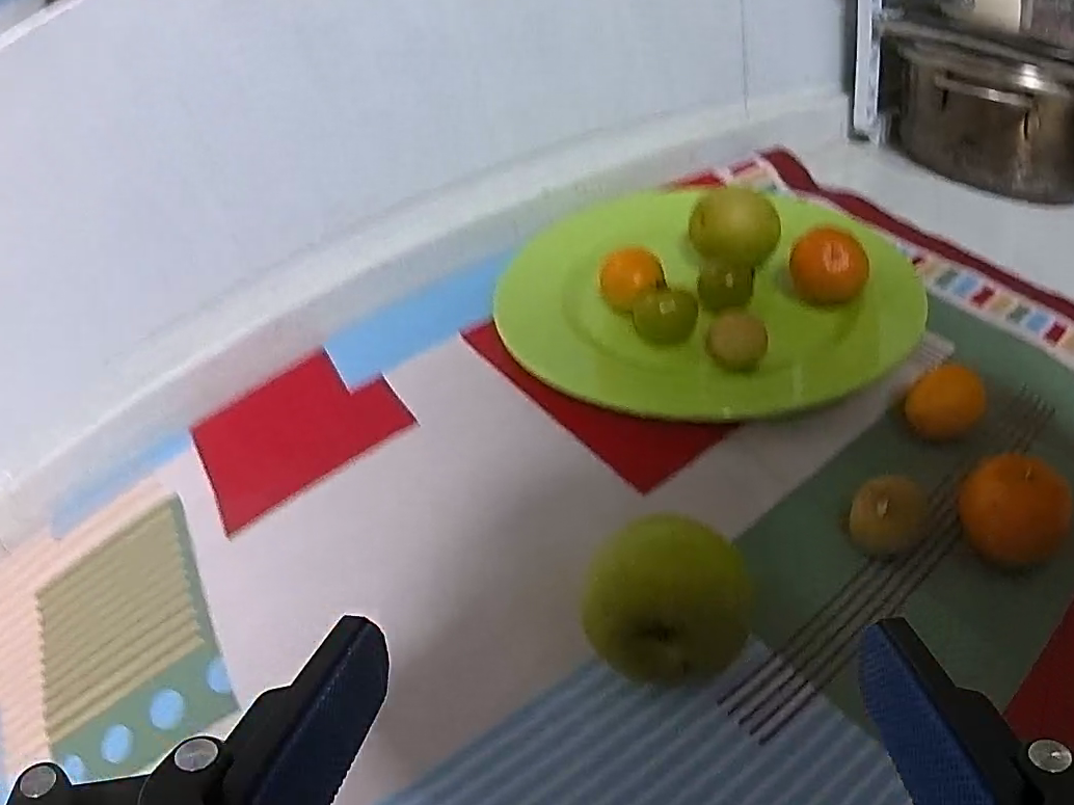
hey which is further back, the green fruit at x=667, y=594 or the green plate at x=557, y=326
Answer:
the green plate
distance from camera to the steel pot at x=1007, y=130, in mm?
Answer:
approximately 380 millimeters
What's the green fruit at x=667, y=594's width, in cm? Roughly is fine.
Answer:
approximately 5 centimeters
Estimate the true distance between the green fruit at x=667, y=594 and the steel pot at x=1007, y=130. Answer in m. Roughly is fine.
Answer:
approximately 0.46 meters
